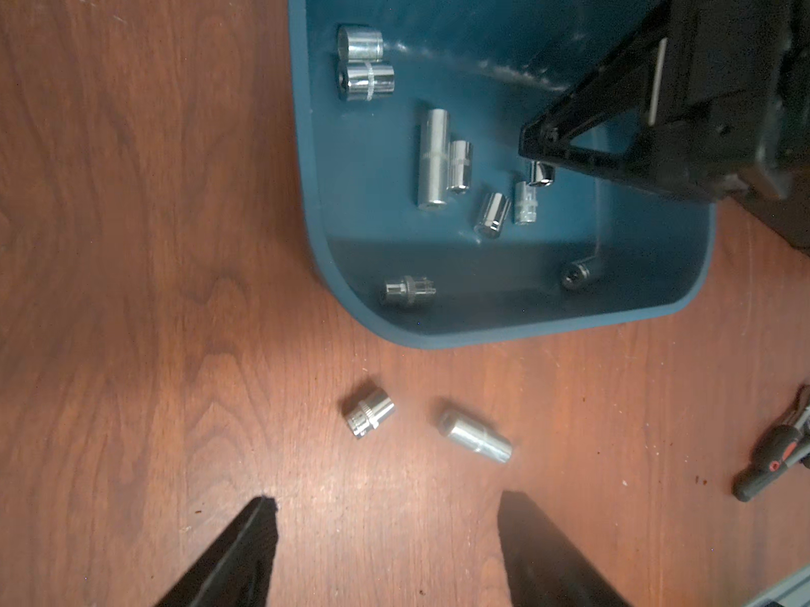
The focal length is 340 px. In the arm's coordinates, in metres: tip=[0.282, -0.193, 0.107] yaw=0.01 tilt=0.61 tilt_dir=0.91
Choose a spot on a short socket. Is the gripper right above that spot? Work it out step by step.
Short socket: at (369, 415)
Where the gripper would land: (321, 408)
Offset right in the image ≈ 0.022 m
Offset up in the image ≈ -0.001 m
Image right, in the arm's axes = (cos(yaw), sin(yaw)) = (cos(0.01), sin(0.01)) = (1.000, 0.010)
Image up, in the arm's axes = (-sin(yaw), cos(yaw)) = (-0.010, 1.000)
Move = offset right × image right + offset up × image up = 0.022 × (1.000, 0.010) + (-0.001) × (-0.010, 1.000) = (0.022, -0.001) m
Target = tip + move = (0.282, -0.193) + (0.022, -0.001) = (0.304, -0.194) m
Distance to move = √(0.022² + (-0.001)²) = 0.022 m
Lined up (within 0.02 m)? 0.022 ≥ 0.02, so no
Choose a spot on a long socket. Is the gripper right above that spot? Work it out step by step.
Long socket: at (477, 435)
Where the gripper would land: (321, 408)
Offset right in the image ≈ 0.090 m
Offset up in the image ≈ -0.021 m
Image right, in the arm's axes = (cos(yaw), sin(yaw)) = (cos(0.01), sin(0.01)) = (1.000, 0.010)
Image up, in the arm's axes = (-sin(yaw), cos(yaw)) = (-0.010, 1.000)
Move = offset right × image right + offset up × image up = 0.090 × (1.000, 0.010) + (-0.021) × (-0.010, 1.000) = (0.090, -0.020) m
Target = tip + move = (0.282, -0.193) + (0.090, -0.020) = (0.372, -0.213) m
Distance to move = √(0.090² + (-0.020)²) = 0.092 m
Lined up (within 0.02 m)? 0.092 ≥ 0.02, so no
